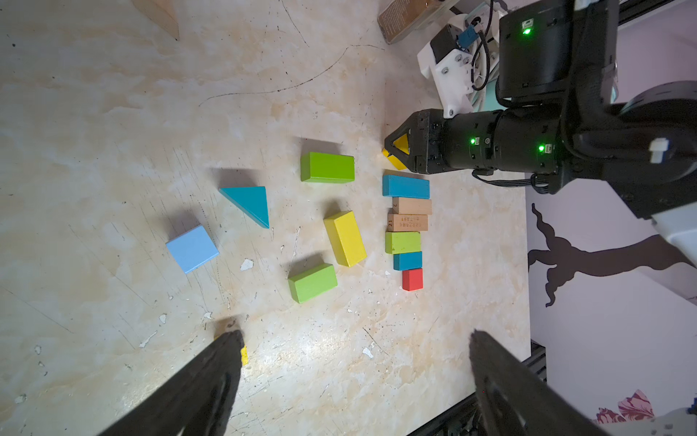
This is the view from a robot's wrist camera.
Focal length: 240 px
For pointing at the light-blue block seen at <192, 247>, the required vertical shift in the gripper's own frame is down.
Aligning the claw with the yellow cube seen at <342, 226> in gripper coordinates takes 0.4 inches left and 2.4 inches down.
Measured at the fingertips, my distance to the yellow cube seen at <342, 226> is 7.9 inches.
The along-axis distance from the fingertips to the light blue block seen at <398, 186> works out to 10.9 inches.
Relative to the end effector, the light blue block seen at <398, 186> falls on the right.
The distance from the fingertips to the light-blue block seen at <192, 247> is 7.1 inches.
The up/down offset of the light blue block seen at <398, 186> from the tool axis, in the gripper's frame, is 1.9 inches down.
